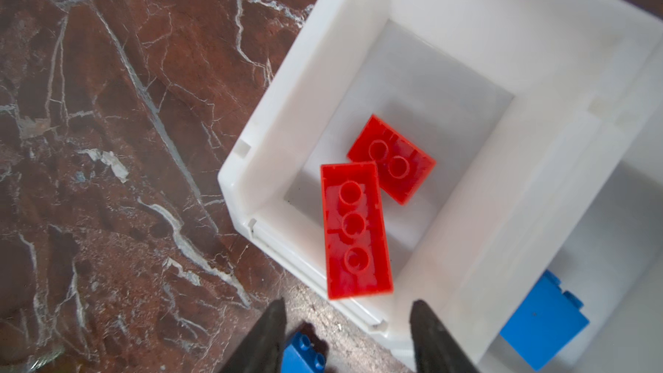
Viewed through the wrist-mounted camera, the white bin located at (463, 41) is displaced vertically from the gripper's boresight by 84 mm up.
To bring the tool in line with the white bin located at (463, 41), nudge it right.
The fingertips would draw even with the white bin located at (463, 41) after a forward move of 102 mm.
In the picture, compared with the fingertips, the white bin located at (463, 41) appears higher.
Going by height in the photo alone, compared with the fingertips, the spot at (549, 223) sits higher.
